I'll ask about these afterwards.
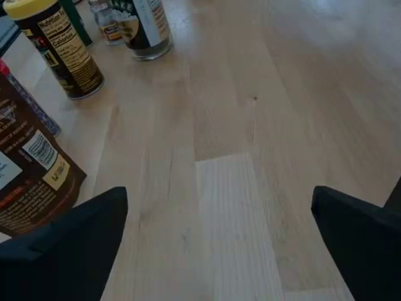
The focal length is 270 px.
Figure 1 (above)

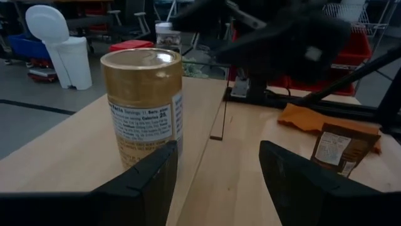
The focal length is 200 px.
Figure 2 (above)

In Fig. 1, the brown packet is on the left.
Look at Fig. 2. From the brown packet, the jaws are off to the left as seen in the photo.
